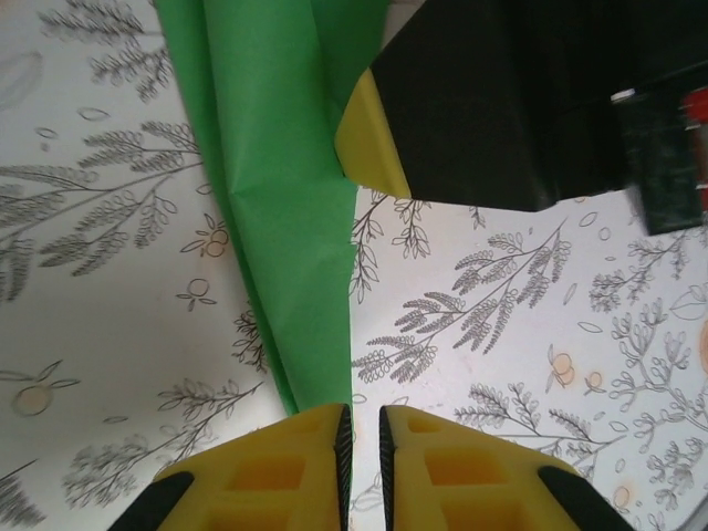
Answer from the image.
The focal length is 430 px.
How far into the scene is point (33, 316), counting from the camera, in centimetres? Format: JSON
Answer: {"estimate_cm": 11.7}
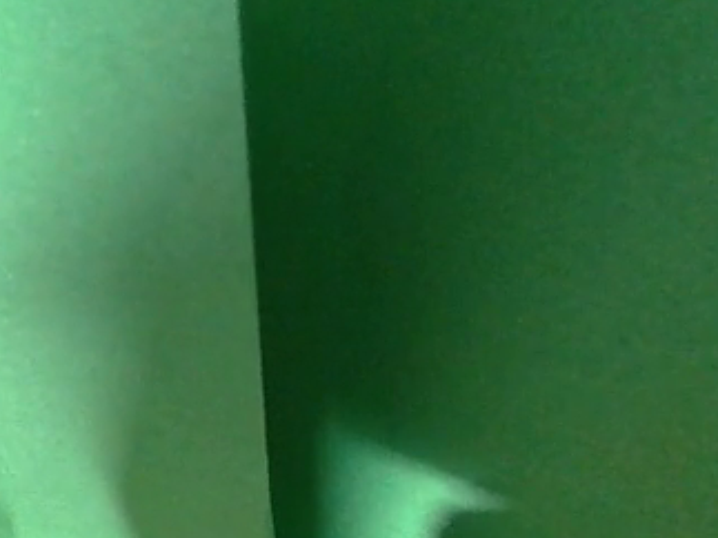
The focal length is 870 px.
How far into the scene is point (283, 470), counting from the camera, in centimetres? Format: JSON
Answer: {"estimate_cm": 10.9}
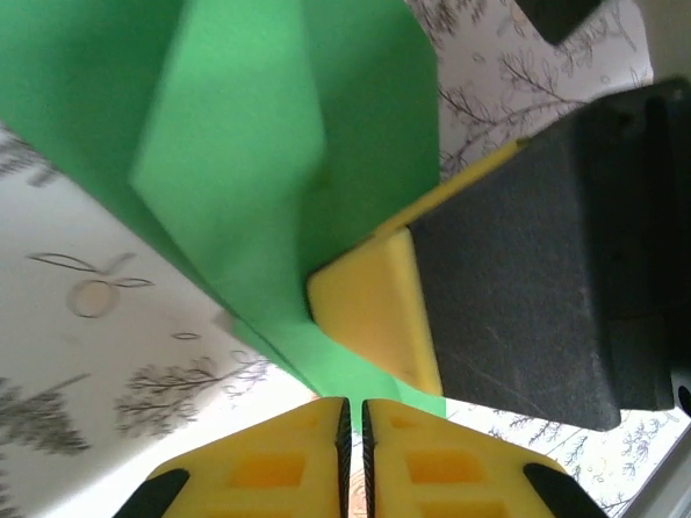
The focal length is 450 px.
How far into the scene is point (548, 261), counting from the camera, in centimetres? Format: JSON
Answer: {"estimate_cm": 8.0}
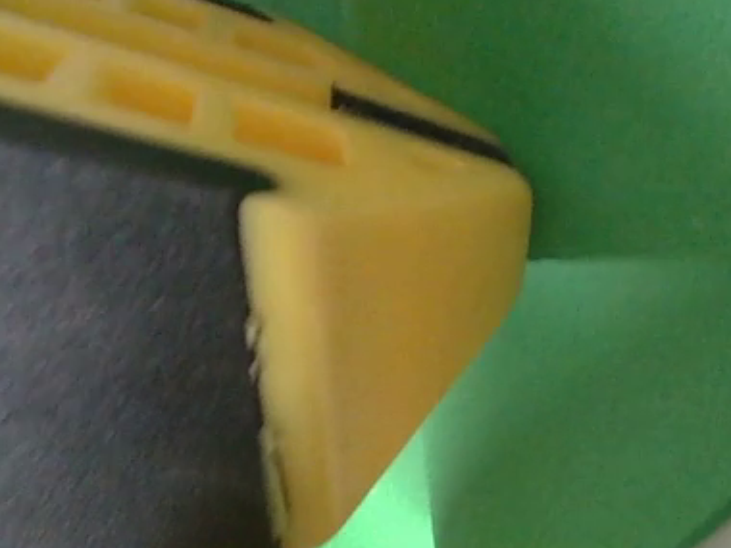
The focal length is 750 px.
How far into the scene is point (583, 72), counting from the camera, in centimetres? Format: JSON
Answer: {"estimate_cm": 7.9}
